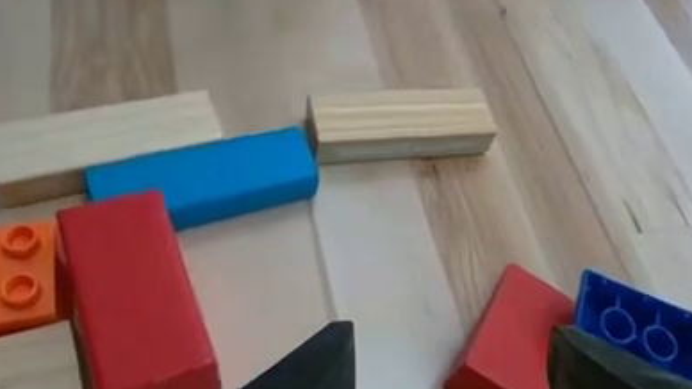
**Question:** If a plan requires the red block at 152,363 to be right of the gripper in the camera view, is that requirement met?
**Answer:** no

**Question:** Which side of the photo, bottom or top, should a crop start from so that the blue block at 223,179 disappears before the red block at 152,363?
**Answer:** top

